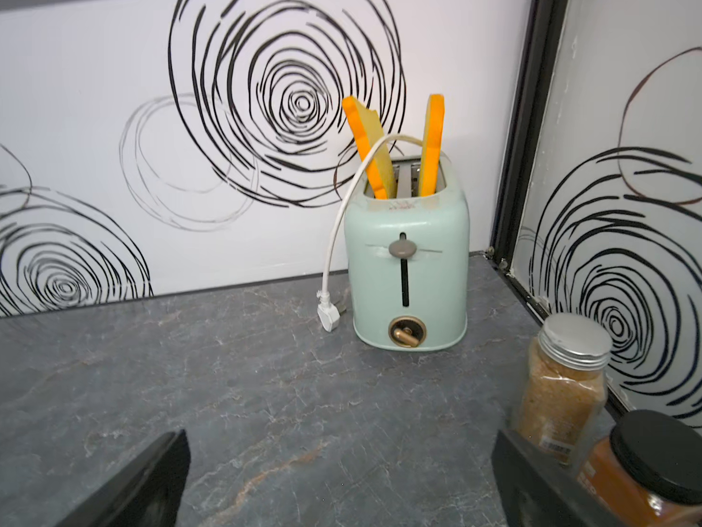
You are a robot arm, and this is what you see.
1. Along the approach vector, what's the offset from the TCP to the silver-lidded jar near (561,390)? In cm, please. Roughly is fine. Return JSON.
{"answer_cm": 11}
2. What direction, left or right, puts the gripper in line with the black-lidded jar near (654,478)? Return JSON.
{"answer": "right"}
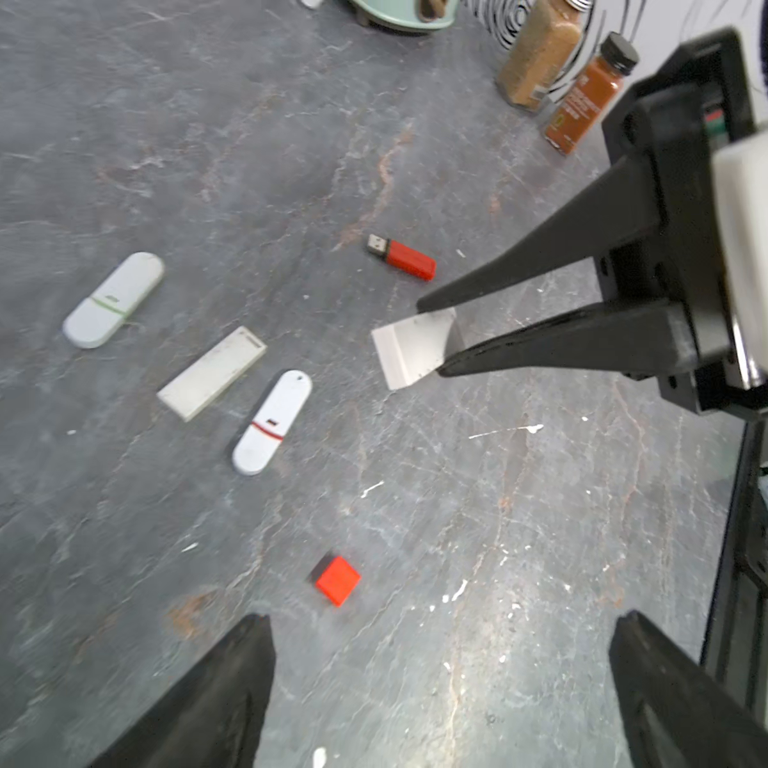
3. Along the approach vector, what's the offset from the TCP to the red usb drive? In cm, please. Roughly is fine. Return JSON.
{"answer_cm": 26}
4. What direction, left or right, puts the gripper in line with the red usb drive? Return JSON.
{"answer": "left"}
